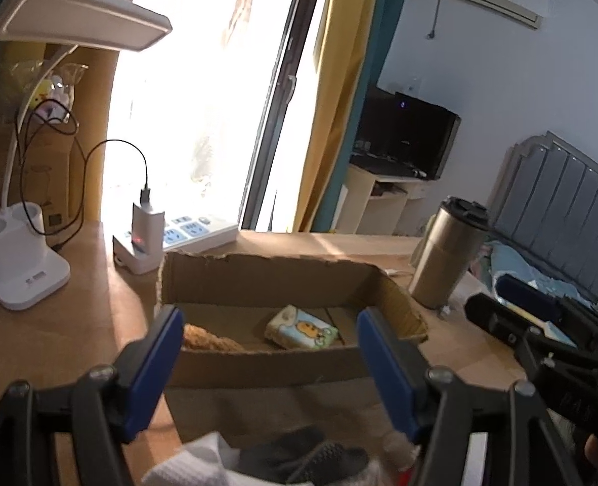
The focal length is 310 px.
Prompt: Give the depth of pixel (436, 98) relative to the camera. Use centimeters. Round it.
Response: 183 centimeters.

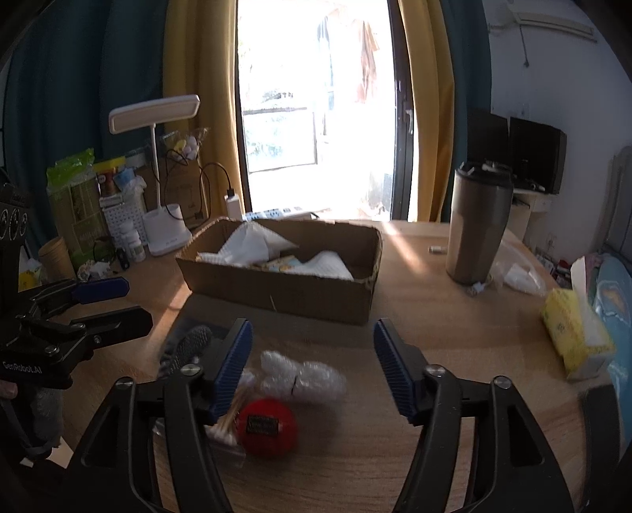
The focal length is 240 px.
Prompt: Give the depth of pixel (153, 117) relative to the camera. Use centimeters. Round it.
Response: 27 centimeters.

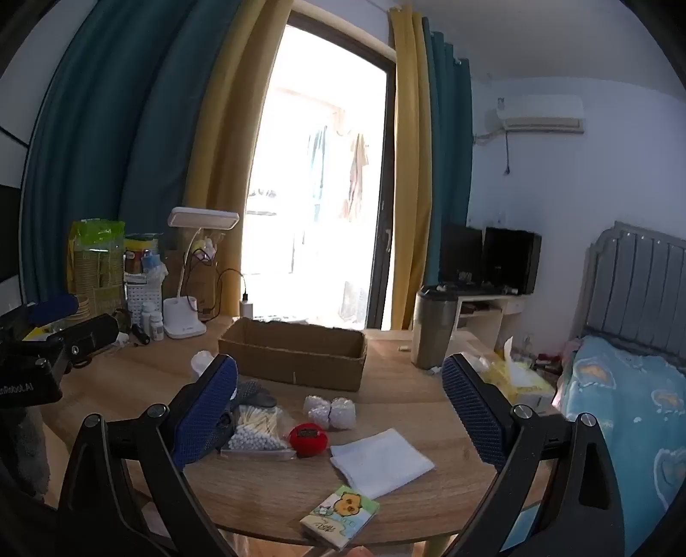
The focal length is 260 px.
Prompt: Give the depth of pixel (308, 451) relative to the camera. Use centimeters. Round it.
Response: 26 centimeters.

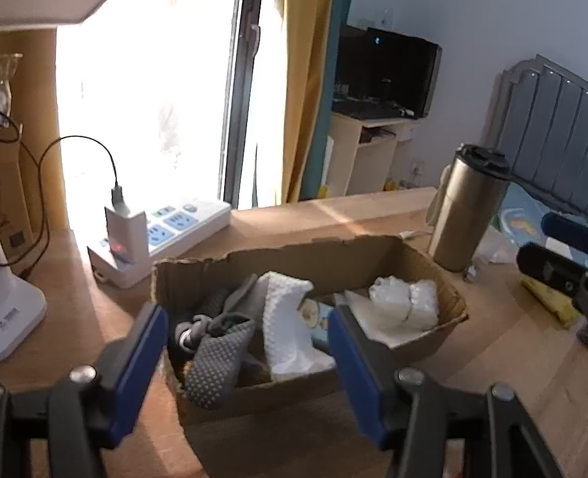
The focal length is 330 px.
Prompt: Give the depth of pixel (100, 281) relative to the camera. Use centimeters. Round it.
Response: 31 centimeters.

